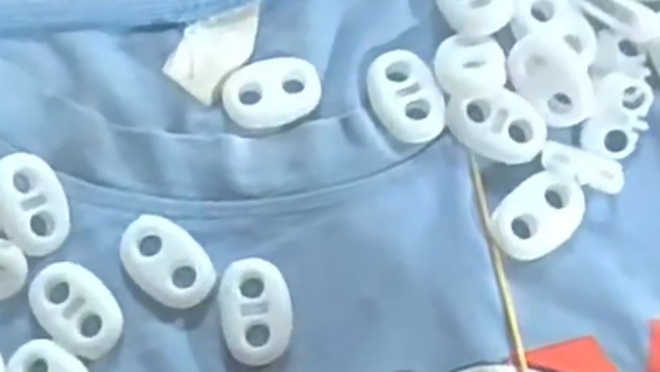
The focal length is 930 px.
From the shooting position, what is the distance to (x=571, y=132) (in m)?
0.214

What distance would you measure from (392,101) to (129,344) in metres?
0.079

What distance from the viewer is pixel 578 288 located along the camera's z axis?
0.205m

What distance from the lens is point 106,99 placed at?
21.2 cm

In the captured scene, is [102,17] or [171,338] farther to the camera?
[102,17]

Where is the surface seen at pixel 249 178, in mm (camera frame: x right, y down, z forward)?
(-18, -2, 206)

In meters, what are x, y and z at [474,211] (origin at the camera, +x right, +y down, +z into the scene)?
(0.032, 0.006, 0.208)

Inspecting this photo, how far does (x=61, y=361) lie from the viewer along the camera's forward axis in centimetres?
19.2

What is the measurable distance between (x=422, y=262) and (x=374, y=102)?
3.7cm

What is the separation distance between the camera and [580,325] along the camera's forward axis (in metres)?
0.203

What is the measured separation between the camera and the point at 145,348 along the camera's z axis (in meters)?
0.197

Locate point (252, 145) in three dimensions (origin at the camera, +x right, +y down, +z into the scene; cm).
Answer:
(-1.7, -0.9, 20.7)

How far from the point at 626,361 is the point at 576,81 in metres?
0.061

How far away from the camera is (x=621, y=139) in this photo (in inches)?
8.37

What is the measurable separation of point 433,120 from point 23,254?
3.70 inches

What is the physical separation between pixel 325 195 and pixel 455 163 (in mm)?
30

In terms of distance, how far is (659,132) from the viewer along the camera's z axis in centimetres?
21.3

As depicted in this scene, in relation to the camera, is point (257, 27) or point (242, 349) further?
point (257, 27)

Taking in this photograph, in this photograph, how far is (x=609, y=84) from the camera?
0.211 m

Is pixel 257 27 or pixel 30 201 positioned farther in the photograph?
pixel 257 27
